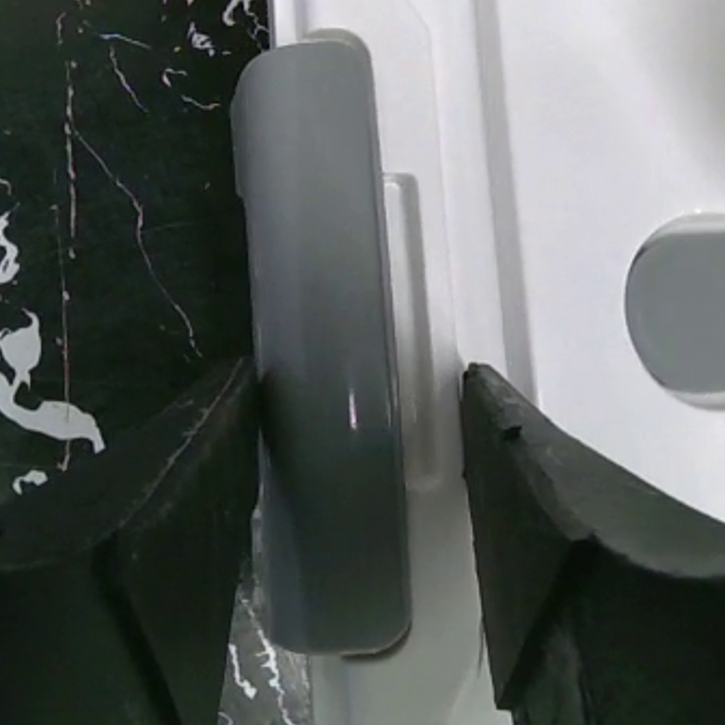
Prompt: How far should the hand move laterally to line up with the grey latch near x=333, y=570 (cm)?
Response: Left: 0.3 cm

